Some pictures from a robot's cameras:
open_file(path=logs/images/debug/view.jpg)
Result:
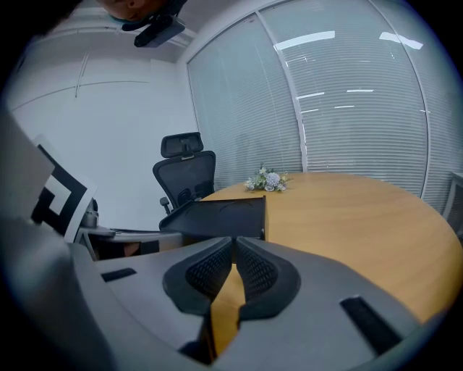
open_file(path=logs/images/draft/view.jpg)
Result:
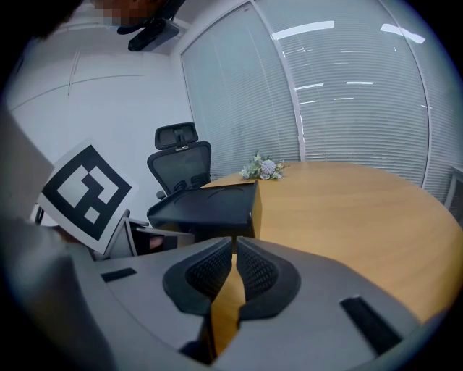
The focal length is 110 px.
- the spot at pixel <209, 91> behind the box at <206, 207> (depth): 664 millimetres
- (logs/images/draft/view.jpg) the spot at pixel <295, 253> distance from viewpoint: 66 millimetres
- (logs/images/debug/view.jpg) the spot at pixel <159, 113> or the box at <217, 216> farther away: the spot at pixel <159, 113>
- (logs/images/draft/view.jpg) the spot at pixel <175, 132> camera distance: 613 millimetres
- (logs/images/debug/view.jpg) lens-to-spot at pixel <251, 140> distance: 870 millimetres
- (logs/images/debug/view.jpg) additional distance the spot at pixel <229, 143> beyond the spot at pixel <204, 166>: 148 millimetres
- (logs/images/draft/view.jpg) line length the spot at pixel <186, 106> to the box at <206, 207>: 1438 millimetres
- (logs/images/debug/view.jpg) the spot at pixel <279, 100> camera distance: 639 millimetres
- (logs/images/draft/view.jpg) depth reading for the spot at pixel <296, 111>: 576 millimetres
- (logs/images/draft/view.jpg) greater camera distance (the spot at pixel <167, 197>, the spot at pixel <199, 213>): the spot at pixel <167, 197>
